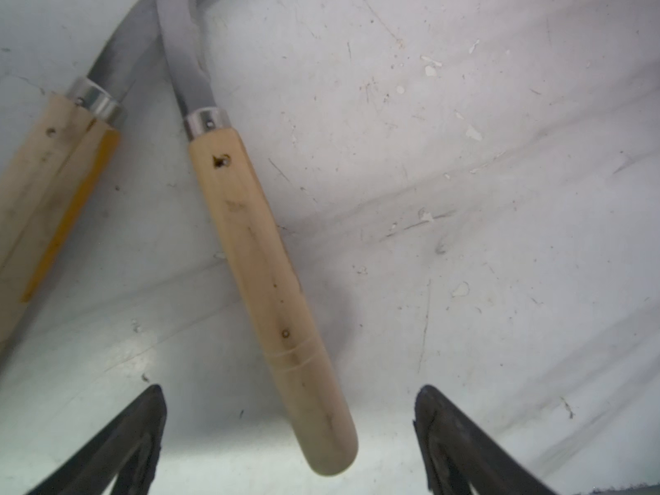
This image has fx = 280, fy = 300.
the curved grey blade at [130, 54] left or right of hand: Left
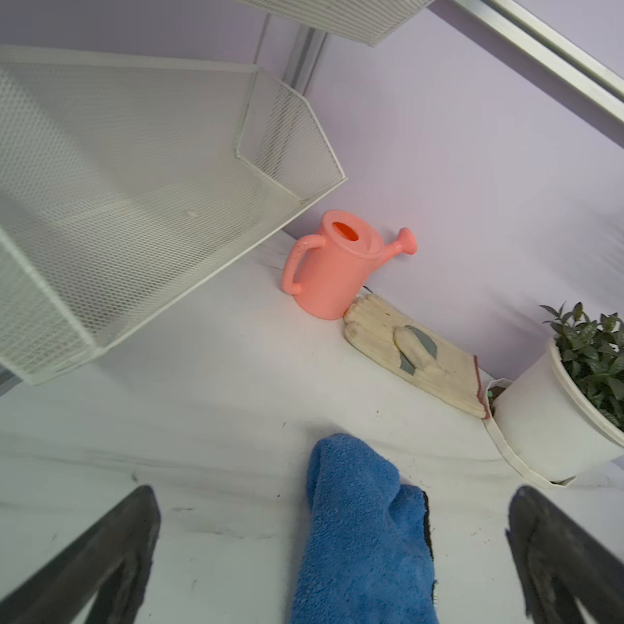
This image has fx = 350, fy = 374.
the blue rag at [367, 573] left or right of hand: Right
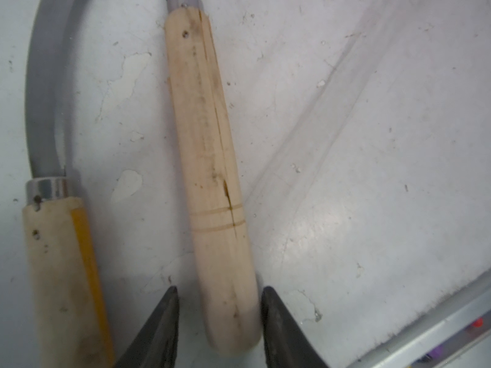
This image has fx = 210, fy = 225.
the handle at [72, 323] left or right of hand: Left
